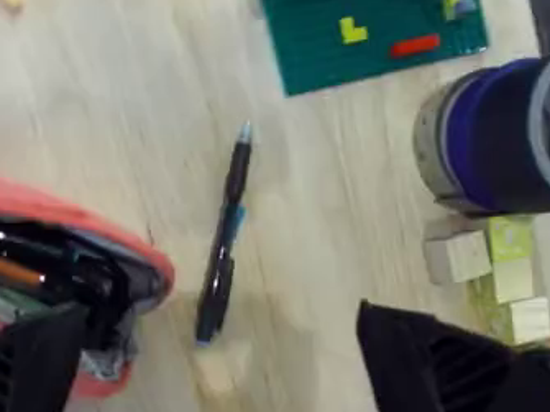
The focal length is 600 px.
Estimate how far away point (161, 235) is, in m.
0.377
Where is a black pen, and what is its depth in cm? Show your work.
Location: (219, 266)
Edges: (206, 343), (245, 123)
Size in pixels = √((245 - 206)² + (343 - 123)²) = 223 px
True size ≈ 14.2 cm
Depth = focal length · true size / size in pixels = 600 · 14.2 / 223 = 38.2 cm
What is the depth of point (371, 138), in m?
0.411
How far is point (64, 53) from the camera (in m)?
0.360
